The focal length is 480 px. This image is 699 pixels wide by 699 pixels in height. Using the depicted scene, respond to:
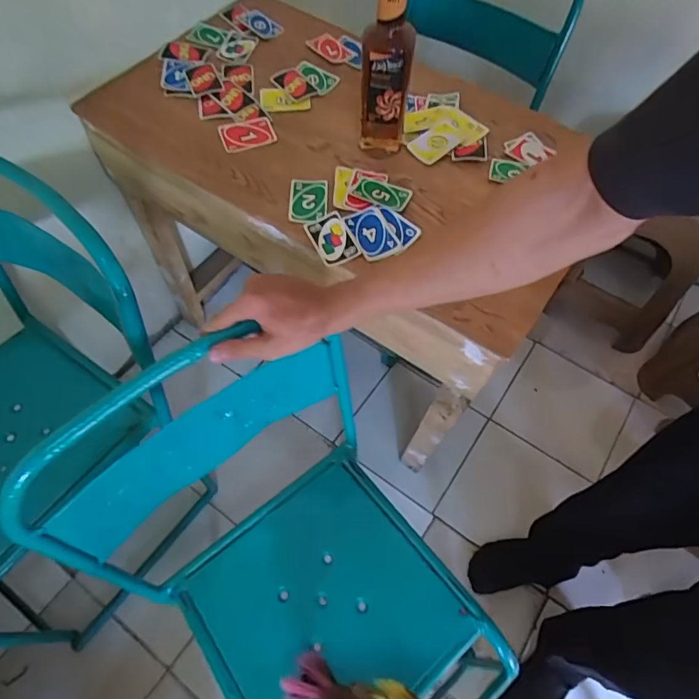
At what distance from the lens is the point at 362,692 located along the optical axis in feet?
1.84

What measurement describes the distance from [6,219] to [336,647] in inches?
30.15

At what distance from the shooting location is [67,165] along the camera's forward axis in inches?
34.58

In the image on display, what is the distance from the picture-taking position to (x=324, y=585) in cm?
70.3

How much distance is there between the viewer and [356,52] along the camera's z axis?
2.868ft

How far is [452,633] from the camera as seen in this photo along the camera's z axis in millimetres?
664

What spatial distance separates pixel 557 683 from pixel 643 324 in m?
0.89

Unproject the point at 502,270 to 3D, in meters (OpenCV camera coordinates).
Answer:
(0.123, -0.064, 0.384)

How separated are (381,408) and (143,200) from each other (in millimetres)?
768

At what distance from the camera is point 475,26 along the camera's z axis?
1.02 metres

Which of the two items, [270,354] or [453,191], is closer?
[270,354]

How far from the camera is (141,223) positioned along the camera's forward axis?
0.99m

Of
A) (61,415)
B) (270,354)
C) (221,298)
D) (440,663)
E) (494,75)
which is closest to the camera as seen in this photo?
(270,354)

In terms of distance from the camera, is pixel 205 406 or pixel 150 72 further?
pixel 150 72

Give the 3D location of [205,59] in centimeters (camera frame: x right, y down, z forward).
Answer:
(-25.5, -51.2, 84.5)

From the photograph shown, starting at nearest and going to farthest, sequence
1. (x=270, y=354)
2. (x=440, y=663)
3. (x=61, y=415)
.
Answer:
(x=270, y=354), (x=440, y=663), (x=61, y=415)

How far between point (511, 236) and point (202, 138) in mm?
593

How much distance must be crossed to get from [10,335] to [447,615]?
0.90 m

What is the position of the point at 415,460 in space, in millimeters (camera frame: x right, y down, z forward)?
(157, 265, 1143)

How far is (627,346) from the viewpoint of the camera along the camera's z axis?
52.38 inches

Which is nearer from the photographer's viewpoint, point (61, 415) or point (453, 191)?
point (453, 191)

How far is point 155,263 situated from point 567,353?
3.641ft

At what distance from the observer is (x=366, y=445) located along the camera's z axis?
4.017ft
